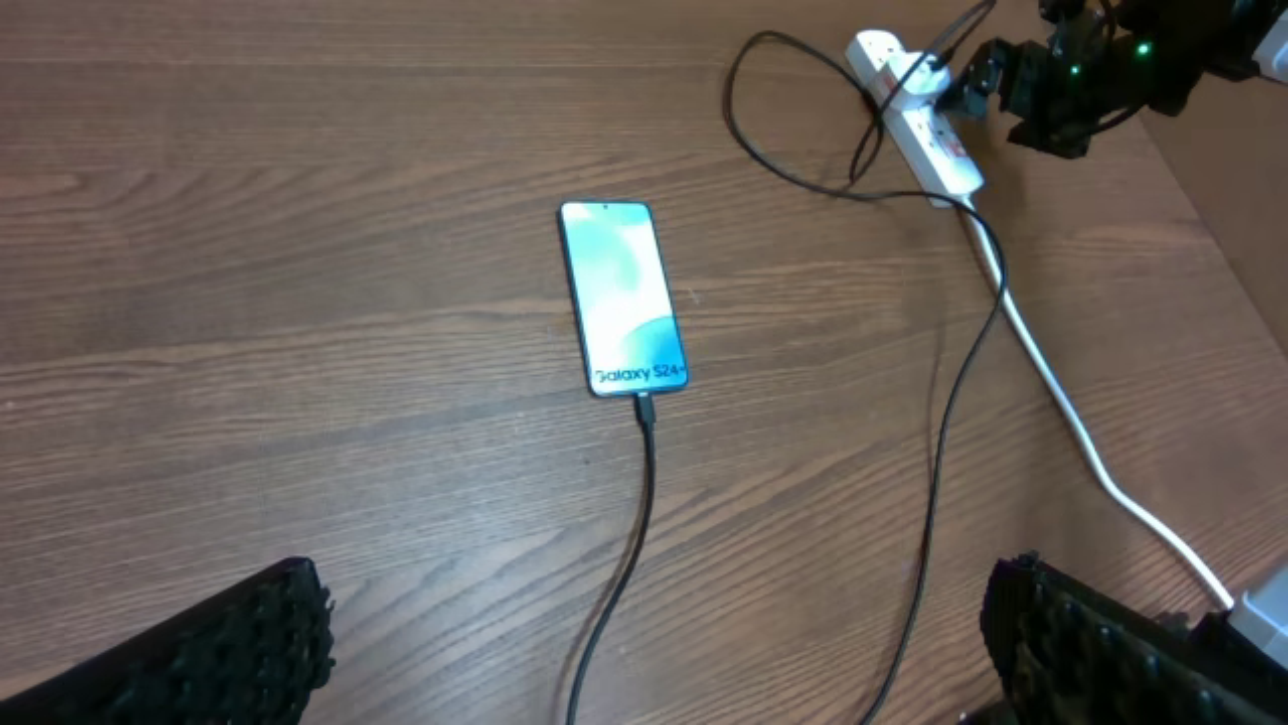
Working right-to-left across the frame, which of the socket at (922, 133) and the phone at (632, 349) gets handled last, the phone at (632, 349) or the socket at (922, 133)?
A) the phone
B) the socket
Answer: A
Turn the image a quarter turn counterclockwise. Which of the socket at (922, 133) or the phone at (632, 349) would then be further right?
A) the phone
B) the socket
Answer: A
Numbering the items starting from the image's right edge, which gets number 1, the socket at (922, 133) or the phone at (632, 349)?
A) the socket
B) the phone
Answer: A
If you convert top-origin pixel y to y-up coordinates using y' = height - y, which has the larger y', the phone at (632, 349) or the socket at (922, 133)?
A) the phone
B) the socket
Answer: B
